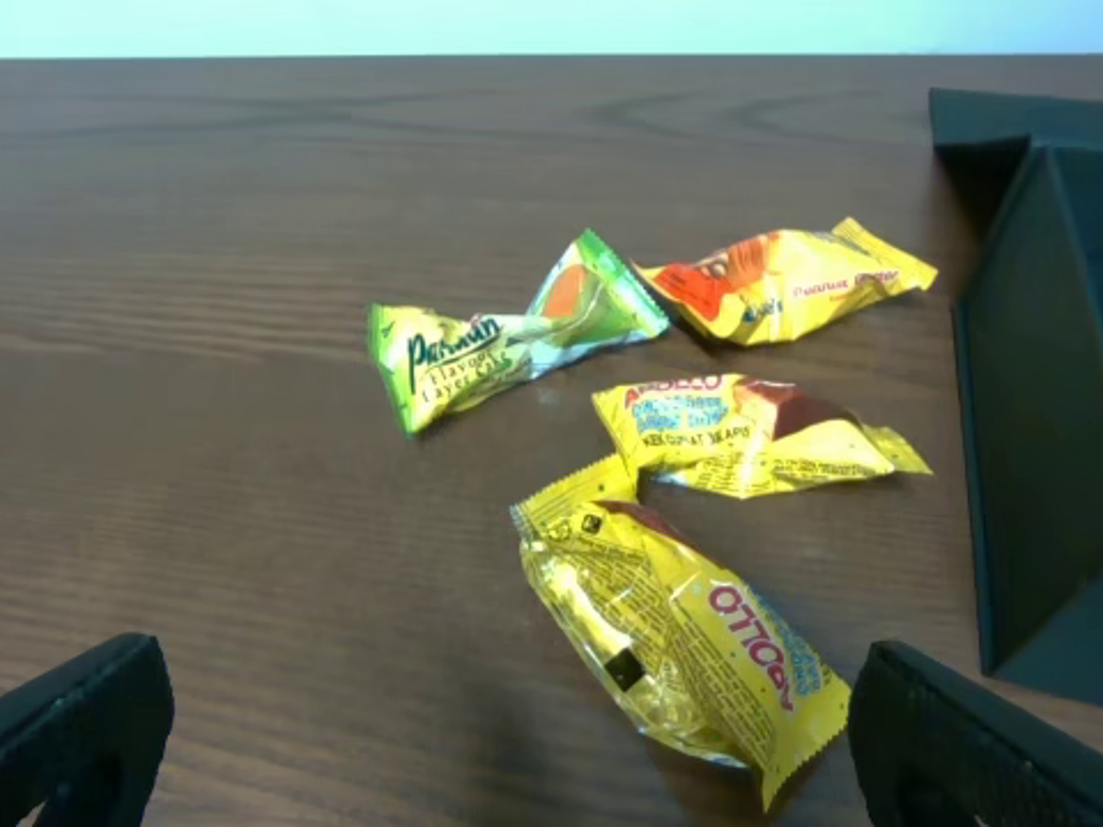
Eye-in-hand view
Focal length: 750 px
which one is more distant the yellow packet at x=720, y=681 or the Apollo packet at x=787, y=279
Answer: The Apollo packet
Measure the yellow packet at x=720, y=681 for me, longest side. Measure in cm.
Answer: 10.4 cm
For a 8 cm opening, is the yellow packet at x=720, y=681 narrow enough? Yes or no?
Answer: Yes
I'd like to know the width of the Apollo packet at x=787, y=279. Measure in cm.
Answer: 4.4 cm
